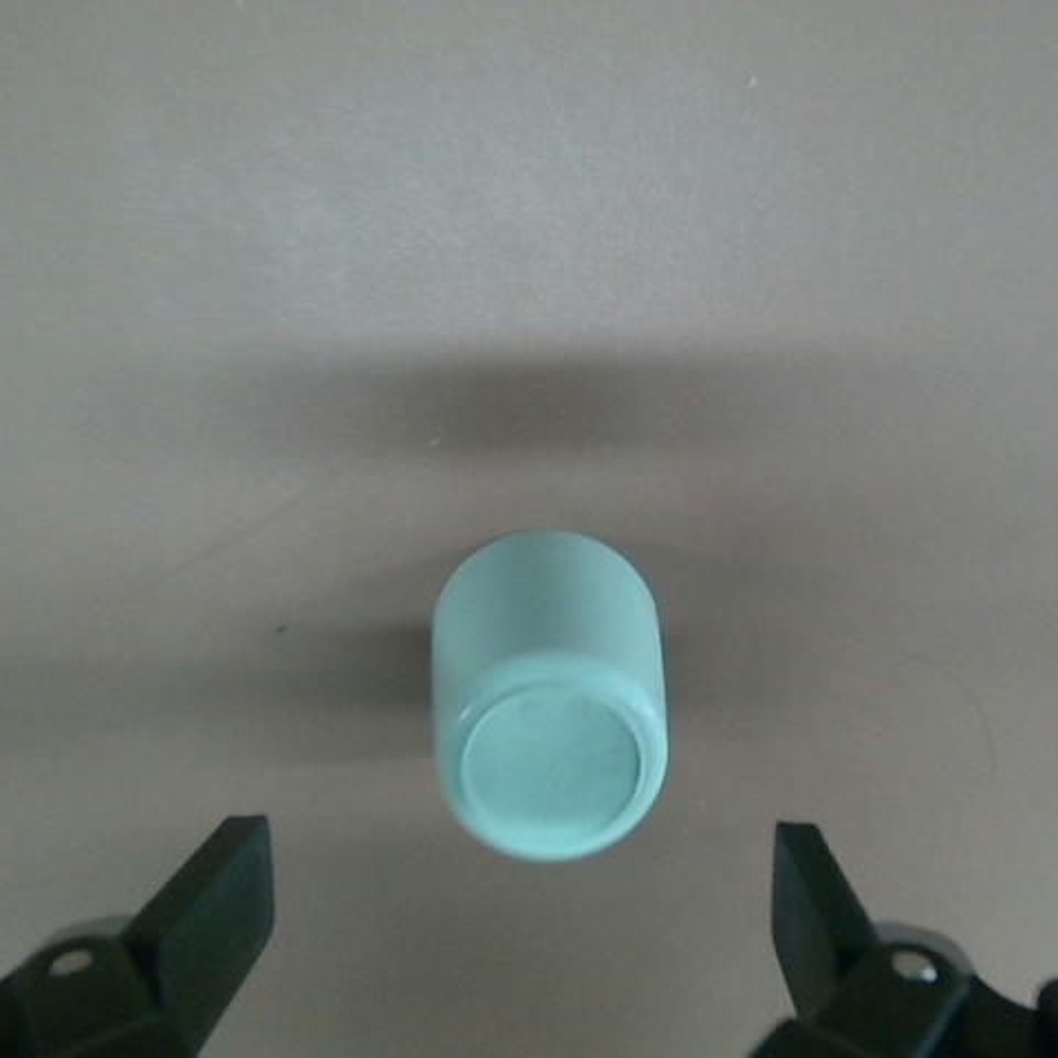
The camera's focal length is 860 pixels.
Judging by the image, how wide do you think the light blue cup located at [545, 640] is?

5.7 cm.

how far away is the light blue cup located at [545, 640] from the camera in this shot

21.0 cm.

